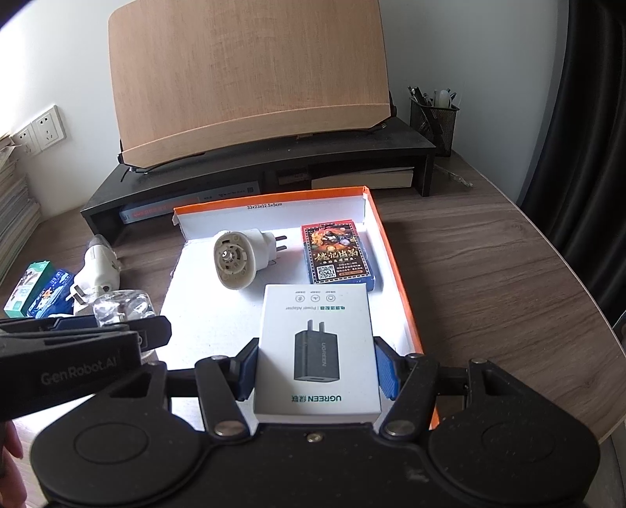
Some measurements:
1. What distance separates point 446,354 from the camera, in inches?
8.6
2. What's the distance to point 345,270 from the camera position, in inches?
10.3
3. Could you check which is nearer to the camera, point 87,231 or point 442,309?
point 442,309
